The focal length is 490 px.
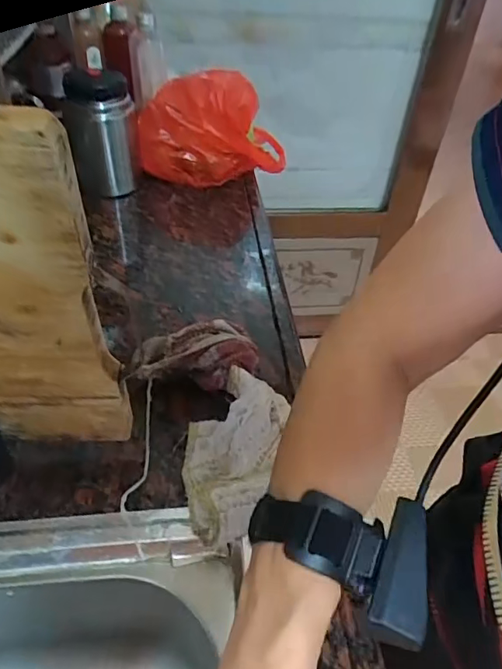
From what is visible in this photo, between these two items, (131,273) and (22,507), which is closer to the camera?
(22,507)

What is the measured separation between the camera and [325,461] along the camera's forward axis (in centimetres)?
26.1

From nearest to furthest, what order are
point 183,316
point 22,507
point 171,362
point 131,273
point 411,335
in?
1. point 411,335
2. point 22,507
3. point 171,362
4. point 183,316
5. point 131,273

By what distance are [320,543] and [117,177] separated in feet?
2.654

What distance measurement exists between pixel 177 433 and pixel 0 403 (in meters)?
0.172

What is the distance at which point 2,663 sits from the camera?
486 mm

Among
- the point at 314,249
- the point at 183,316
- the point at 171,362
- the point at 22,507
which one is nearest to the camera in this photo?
the point at 22,507

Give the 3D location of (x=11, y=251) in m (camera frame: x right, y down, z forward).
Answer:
(-0.133, -0.046, 0.275)

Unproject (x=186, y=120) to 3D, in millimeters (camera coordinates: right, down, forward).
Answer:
(-116, -384, 887)

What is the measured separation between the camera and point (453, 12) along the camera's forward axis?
2.155m

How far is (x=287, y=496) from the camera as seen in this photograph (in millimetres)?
260

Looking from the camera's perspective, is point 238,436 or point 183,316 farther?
point 183,316

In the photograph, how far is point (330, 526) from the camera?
0.246 metres

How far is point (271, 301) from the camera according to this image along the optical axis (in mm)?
670

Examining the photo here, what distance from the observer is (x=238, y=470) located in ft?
1.432

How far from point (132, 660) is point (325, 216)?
1.660 meters

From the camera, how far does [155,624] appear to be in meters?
0.501

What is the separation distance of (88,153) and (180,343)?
1.660ft

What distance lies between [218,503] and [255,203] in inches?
24.73

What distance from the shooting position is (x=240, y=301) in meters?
0.677

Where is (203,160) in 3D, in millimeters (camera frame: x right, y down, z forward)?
(-88, -327, 930)

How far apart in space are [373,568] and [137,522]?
0.774ft

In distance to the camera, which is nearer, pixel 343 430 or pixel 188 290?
pixel 343 430
